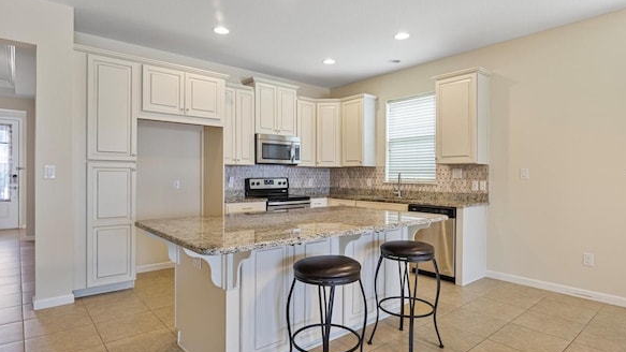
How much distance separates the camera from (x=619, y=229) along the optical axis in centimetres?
316

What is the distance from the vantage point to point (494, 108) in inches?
159

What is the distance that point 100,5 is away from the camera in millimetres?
3219

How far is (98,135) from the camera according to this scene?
354 centimetres

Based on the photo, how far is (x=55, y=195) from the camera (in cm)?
325

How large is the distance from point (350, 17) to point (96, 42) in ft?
9.15

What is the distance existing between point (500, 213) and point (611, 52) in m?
1.87

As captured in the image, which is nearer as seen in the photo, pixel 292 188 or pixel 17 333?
pixel 17 333

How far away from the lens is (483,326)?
2.75m

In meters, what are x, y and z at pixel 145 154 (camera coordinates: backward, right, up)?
(-4.38, -2.03, 0.27)

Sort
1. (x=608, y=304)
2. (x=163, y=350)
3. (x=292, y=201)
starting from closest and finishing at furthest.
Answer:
(x=163, y=350) < (x=608, y=304) < (x=292, y=201)

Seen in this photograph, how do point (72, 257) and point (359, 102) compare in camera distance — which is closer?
point (72, 257)

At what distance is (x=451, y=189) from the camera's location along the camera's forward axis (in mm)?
4456

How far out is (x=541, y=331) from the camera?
266cm

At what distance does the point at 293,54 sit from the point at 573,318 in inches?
156

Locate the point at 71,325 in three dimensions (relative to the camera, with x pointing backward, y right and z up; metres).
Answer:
(-2.83, -1.88, -1.17)

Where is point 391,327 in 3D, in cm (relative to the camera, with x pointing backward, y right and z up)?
(-274, 61, -117)

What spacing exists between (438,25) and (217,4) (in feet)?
7.01

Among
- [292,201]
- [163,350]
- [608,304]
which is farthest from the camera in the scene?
[292,201]

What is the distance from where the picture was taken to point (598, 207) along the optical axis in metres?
3.27

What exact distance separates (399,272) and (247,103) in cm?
314

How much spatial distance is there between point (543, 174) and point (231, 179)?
3.80m

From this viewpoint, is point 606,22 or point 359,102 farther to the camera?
point 359,102
